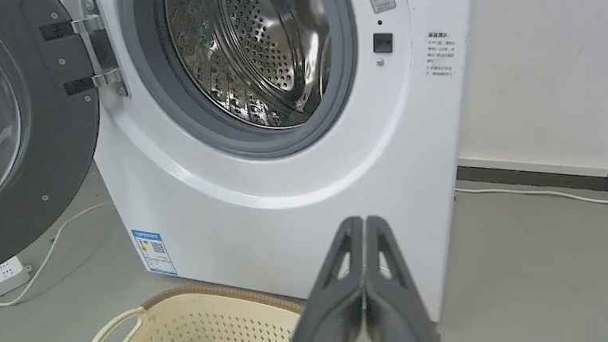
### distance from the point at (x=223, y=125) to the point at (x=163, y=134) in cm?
9.7 cm

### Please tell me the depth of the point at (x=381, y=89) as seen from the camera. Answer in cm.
48.1 cm

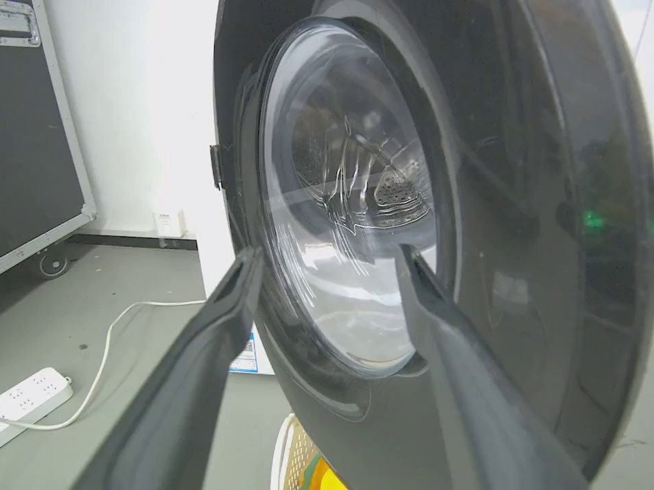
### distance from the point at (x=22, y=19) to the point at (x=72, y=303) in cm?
76.0 cm

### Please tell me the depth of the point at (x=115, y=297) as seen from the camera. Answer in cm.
98.6 cm

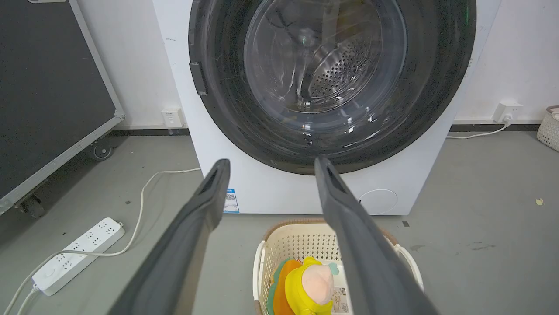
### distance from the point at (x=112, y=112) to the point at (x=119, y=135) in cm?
29.2 cm

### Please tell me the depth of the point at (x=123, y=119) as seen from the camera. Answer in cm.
107.6 cm

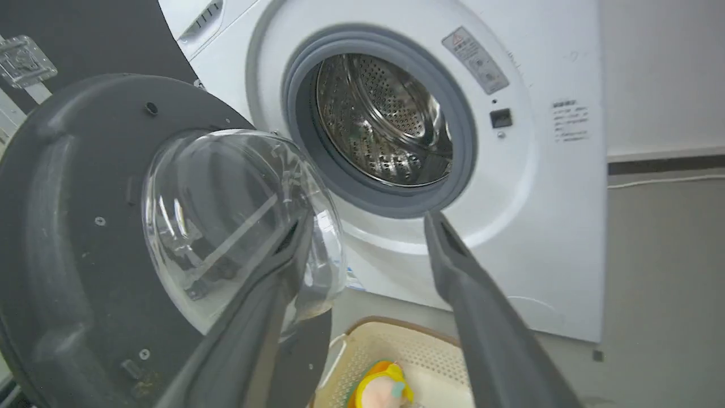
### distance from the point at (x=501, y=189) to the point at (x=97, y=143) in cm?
44.6 cm

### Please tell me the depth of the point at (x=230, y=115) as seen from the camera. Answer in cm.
43.0 cm

